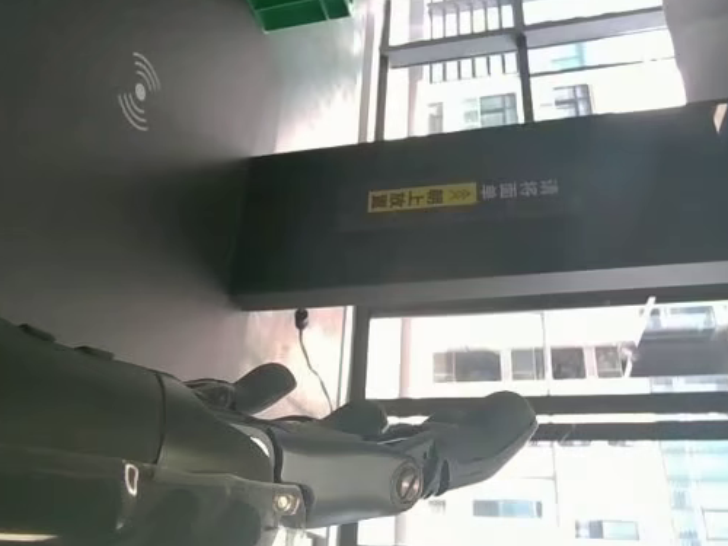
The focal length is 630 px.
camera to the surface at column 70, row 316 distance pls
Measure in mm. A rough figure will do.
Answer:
351
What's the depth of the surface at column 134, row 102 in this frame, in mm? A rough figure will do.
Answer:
421
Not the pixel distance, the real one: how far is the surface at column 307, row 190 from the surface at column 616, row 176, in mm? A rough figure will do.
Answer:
256
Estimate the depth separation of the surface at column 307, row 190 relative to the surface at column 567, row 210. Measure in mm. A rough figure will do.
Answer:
73
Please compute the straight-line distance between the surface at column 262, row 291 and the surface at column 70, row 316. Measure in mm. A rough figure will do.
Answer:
191
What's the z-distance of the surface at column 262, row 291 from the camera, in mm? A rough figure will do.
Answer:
525
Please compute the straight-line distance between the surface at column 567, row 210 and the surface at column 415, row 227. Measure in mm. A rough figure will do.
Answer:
119
